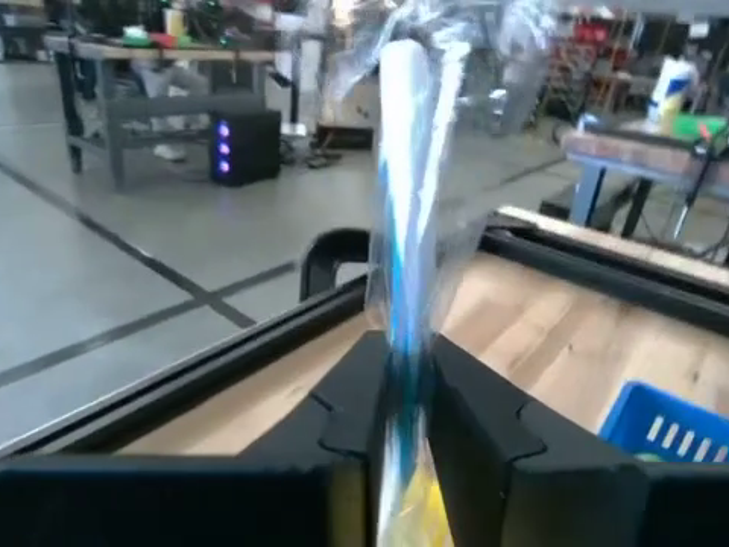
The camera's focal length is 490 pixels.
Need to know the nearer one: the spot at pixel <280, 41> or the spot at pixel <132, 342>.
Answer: The spot at pixel <132, 342>.
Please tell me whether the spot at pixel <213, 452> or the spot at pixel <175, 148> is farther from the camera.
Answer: The spot at pixel <175, 148>.
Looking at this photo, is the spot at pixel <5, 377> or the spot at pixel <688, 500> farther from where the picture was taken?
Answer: The spot at pixel <5, 377>.
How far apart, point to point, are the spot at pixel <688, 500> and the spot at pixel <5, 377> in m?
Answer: 1.77 metres.
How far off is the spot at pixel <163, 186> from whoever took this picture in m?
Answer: 3.12 metres.
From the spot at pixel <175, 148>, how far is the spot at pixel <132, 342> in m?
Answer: 2.46 metres.
